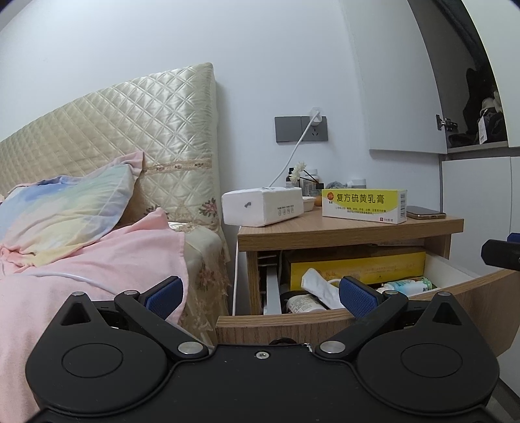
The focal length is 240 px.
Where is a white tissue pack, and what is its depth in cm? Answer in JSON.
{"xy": [255, 207], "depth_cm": 36.7}
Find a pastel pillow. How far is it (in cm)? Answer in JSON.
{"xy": [60, 215], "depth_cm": 36.7}
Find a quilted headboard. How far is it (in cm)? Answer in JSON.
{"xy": [163, 115], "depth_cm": 60.6}
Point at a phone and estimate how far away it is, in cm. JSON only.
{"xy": [414, 212], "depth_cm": 37.2}
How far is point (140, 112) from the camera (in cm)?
60.1
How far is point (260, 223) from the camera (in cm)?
36.5
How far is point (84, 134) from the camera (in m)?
0.598
